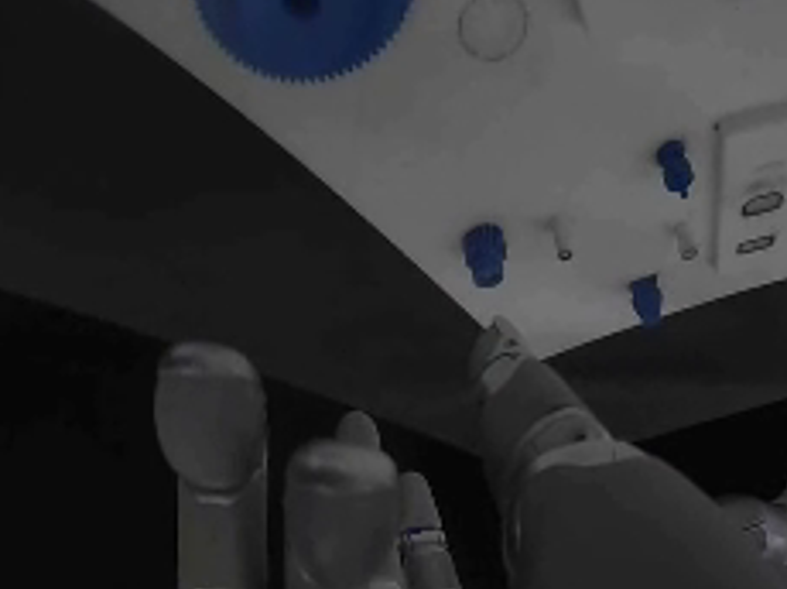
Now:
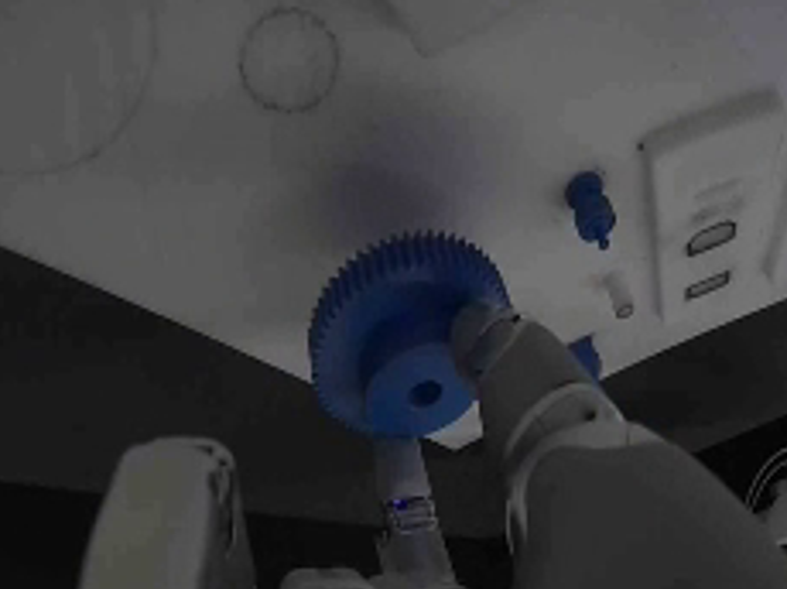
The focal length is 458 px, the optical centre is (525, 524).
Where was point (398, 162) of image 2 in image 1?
[547, 110]
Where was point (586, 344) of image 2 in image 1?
[651, 282]
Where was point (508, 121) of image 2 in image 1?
[627, 95]
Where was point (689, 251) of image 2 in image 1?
[744, 213]
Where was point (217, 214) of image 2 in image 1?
[410, 119]
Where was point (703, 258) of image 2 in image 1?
[754, 220]
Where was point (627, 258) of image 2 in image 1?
[695, 211]
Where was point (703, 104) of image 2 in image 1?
[764, 102]
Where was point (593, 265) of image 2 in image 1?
[670, 213]
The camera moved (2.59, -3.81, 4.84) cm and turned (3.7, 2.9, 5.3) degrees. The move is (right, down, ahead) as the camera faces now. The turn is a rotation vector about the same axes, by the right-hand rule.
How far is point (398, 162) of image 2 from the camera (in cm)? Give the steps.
Match in image 1: (547, 110)
Lens distortion: too large to triangulate
Depth by eye ≈ 11.4 cm
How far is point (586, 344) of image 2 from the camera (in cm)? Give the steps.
Match in image 1: (651, 282)
Lens distortion: too large to triangulate
Depth by eye ≈ 24.2 cm
